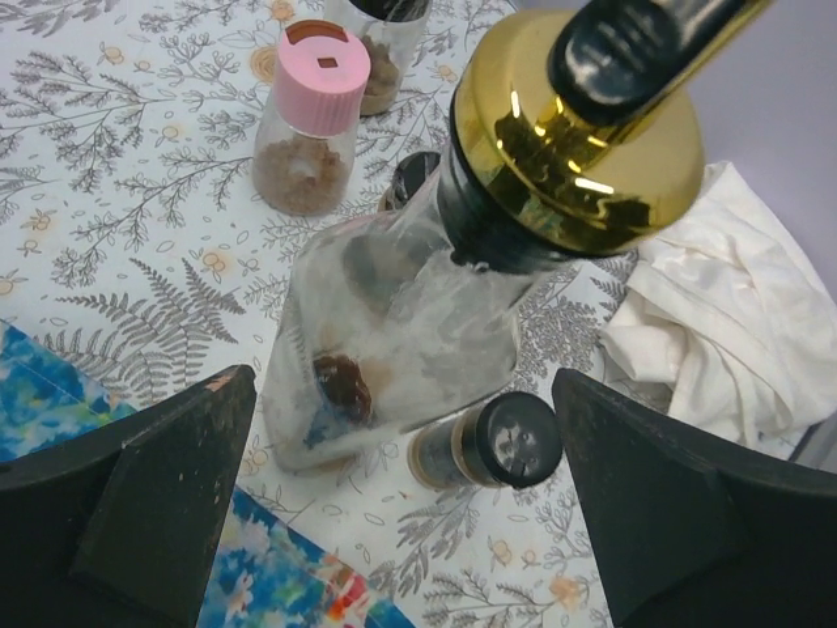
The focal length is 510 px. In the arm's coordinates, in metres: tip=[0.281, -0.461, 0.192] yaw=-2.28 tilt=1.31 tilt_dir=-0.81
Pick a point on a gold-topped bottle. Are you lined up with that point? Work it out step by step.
Gold-topped bottle: at (589, 156)
Going straight down, the gripper lands at: (403, 380)
Error right in the picture ~ -0.011 m (measured parallel to the ground, though from here the point appears right of the landing spot)
Error up in the picture ~ -0.002 m
Picture right, in the arm's axes = (cos(yaw), sin(yaw)) = (cos(-2.28), sin(-2.28)) = (-0.651, -0.759)
Picture up, in the arm's axes = (-sin(yaw), cos(yaw)) = (0.759, -0.651)
Move = error right * picture right + error up * picture up = -0.011 * (-0.651, -0.759) + (-0.002) * (0.759, -0.651) = (0.006, 0.010) m
Goal = tip + move = (0.281, -0.461) + (0.006, 0.010) = (0.287, -0.451) m
Distance to move = sqrt(0.006**2 + 0.010**2) = 0.012 m
Lined up (within 0.02 m)? 0.012 < 0.02, so yes
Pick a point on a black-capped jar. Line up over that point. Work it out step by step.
Black-capped jar: at (504, 444)
Going straight down, the gripper lands at: (403, 380)
Error right in the picture ~ 0.065 m
Error up in the picture ~ -0.005 m
Picture right, in the arm's axes = (cos(yaw), sin(yaw)) = (cos(-2.28), sin(-2.28)) = (-0.651, -0.759)
Picture up, in the arm's axes = (-sin(yaw), cos(yaw)) = (0.759, -0.651)
Move = error right * picture right + error up * picture up = 0.065 * (-0.651, -0.759) + (-0.005) * (0.759, -0.651) = (-0.046, -0.046) m
Goal = tip + move = (0.281, -0.461) + (-0.046, -0.046) = (0.235, -0.507) m
Distance to move = sqrt((-0.046)**2 + (-0.046)**2) = 0.065 m
Lined up before the move (within 0.02 m)? 0.065 >= 0.02, so no
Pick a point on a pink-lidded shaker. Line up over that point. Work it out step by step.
Pink-lidded shaker: at (304, 156)
Going straight down, the gripper lands at: (403, 380)
Error right in the picture ~ -0.026 m
Error up in the picture ~ 0.155 m
Picture right, in the arm's axes = (cos(yaw), sin(yaw)) = (cos(-2.28), sin(-2.28)) = (-0.651, -0.759)
Picture up, in the arm's axes = (-sin(yaw), cos(yaw)) = (0.759, -0.651)
Move = error right * picture right + error up * picture up = -0.026 * (-0.651, -0.759) + 0.155 * (0.759, -0.651) = (0.135, -0.081) m
Goal = tip + move = (0.281, -0.461) + (0.135, -0.081) = (0.416, -0.542) m
Distance to move = sqrt(0.135**2 + (-0.081)**2) = 0.157 m
Lined up before the move (within 0.02 m)? 0.157 >= 0.02, so no
